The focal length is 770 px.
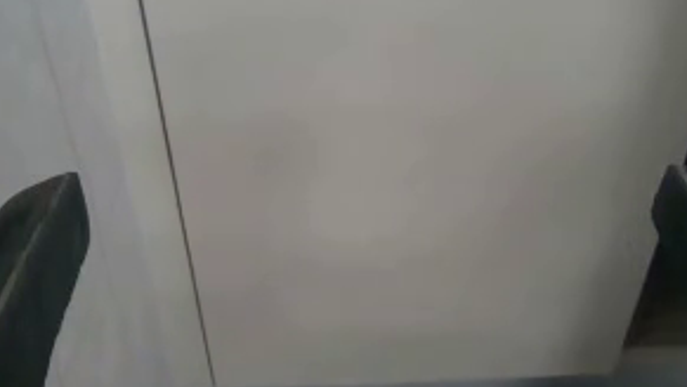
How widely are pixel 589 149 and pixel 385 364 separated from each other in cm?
30.2

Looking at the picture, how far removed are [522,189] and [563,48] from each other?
0.129m

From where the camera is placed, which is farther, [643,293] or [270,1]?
[643,293]

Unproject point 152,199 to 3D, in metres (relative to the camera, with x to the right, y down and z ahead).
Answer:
(-0.154, 0.005, 0.613)

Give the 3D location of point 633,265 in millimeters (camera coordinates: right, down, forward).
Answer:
(265, 66, 706)

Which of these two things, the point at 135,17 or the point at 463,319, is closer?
the point at 135,17

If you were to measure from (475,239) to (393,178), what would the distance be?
103 millimetres

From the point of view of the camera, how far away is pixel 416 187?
63.6cm

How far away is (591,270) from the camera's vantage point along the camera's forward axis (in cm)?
71.0

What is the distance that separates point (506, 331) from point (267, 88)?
357 millimetres

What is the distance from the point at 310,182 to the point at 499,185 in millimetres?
155

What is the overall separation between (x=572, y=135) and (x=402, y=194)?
142 millimetres

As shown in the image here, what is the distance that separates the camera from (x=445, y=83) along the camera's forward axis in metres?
0.576

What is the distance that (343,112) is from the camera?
58.7 cm

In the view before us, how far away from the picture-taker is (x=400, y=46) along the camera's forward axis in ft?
1.820

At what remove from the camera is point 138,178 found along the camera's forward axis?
0.598 meters

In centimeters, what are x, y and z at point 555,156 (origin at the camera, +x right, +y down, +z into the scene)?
(17.0, -2.9, 62.4)

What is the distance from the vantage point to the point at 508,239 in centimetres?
67.8

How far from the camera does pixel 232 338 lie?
28.43 inches

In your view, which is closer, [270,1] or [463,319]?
[270,1]

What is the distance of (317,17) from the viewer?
53.8 cm
